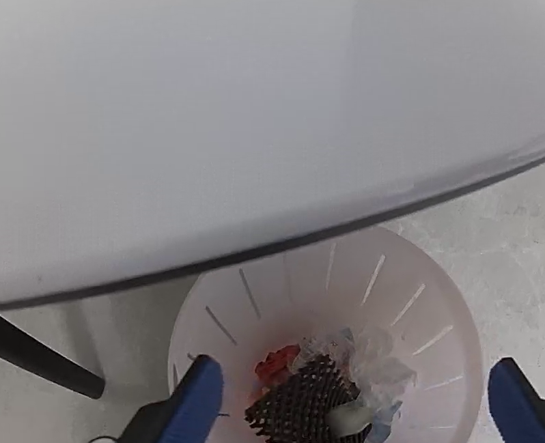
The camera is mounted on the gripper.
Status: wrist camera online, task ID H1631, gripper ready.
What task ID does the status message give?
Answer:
The task ID is H1631.
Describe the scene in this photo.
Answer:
A smooth white surface with a curved edge fills the upper part of the view, and below it a pale round bin stands on a light floor. The bin holds a few discarded-looking things, including clear plastic, something red and a dark textured object. Two blue gripper fingers reach in from the bottom of the view.
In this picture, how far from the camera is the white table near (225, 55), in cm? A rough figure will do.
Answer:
14 centimeters
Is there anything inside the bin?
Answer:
Yes, there are some items inside the bin.
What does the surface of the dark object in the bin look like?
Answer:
It has a bumpy, grid-like texture.
